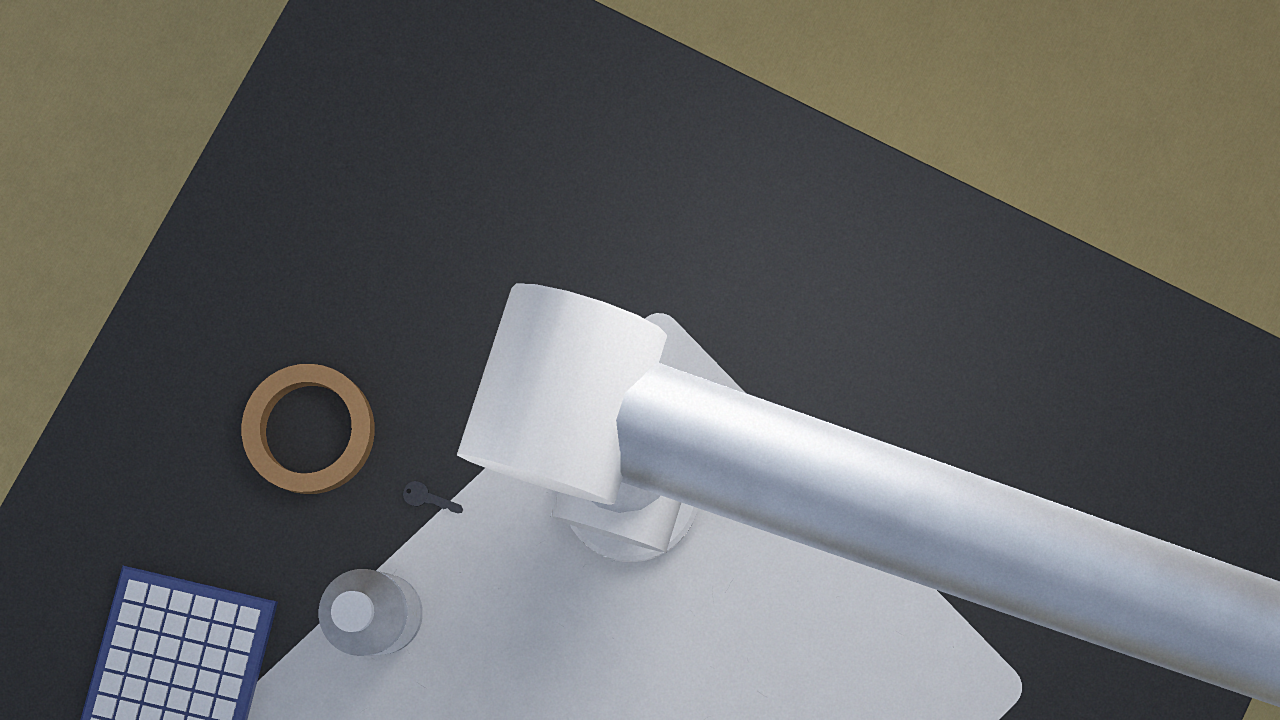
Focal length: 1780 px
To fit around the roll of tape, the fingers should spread 0.1m.
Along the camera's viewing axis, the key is 1.5m out.
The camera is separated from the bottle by 1.3m.
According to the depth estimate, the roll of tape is 1.5m from the camera.
